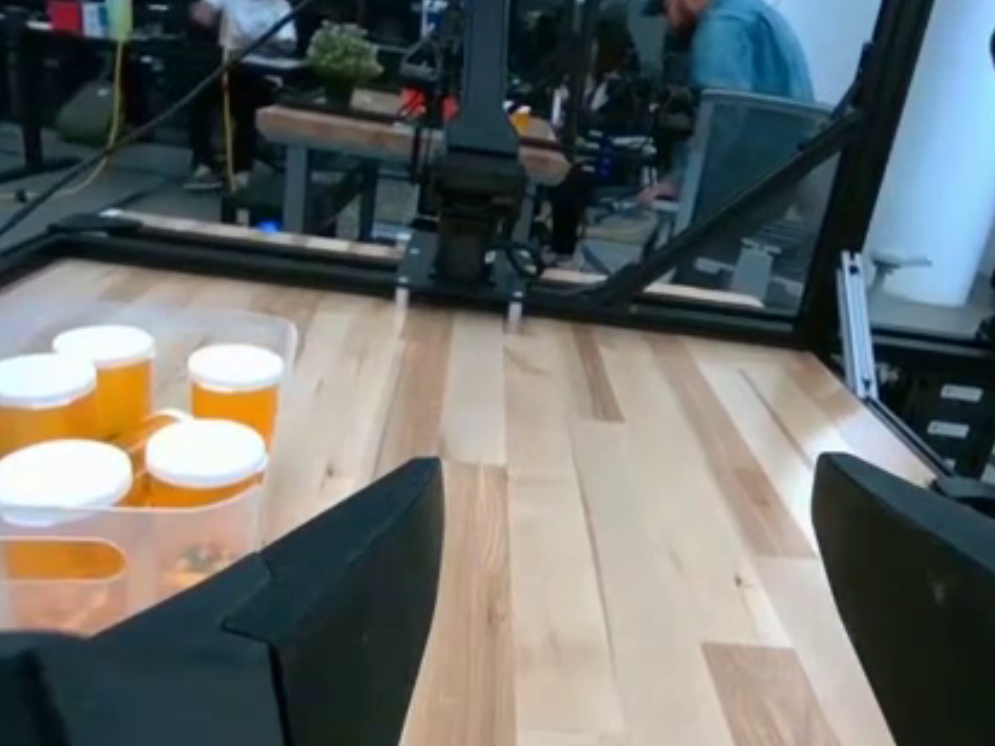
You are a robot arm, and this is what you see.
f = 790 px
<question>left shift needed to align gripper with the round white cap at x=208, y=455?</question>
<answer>Yes</answer>
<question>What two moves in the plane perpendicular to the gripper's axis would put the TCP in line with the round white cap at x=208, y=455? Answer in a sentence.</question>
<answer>Move 0.146 m to the left and 0.080 m down.</answer>
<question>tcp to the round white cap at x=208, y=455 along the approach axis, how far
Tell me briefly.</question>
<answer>Looks like 0.167 m.</answer>
